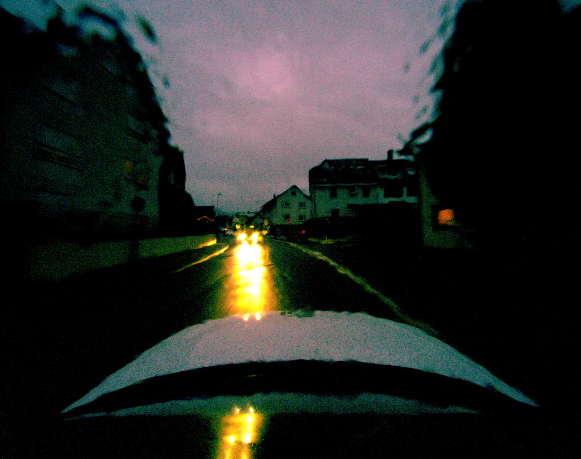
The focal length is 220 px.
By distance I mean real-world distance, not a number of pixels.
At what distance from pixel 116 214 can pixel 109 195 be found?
1.03 metres

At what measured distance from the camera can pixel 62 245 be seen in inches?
258

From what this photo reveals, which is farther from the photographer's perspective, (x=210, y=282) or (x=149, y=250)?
(x=149, y=250)

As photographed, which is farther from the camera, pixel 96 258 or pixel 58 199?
pixel 58 199

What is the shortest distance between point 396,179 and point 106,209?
2699 cm

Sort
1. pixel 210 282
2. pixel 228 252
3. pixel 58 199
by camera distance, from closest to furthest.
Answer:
pixel 210 282, pixel 58 199, pixel 228 252

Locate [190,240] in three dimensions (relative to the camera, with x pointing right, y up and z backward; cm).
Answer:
(-758, -88, -1584)

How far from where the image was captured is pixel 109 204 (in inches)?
463

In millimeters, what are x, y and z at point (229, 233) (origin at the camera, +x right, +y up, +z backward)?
(-13730, -1070, -46108)

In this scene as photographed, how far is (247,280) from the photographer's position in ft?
21.8

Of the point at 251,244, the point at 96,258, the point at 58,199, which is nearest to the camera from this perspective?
the point at 96,258

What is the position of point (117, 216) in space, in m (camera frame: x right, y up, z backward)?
(-9.97, 0.67, -12.20)

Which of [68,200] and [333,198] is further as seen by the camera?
[333,198]

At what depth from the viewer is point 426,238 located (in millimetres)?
11576

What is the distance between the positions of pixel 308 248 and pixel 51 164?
14.0 metres

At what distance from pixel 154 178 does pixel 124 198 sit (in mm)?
2816

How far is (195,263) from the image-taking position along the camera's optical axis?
10.3m

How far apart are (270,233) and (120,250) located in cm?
3962

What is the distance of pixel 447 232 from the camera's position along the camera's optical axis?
10107mm

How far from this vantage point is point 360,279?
21.2 ft

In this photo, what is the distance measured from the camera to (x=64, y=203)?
9.76 meters

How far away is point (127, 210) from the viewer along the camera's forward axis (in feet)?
42.0

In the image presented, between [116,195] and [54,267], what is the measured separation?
7.21m
